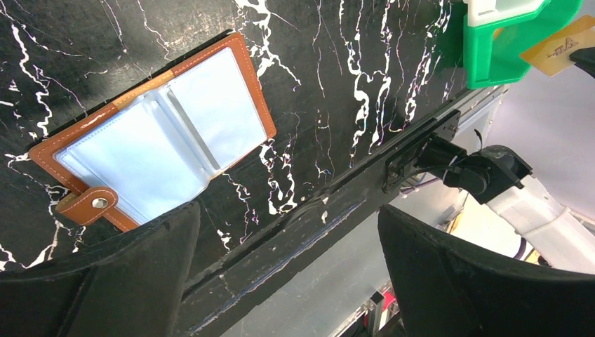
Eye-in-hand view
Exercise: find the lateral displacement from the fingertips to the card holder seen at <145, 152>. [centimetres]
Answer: left: 10.4
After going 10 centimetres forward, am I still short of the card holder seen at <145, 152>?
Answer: no
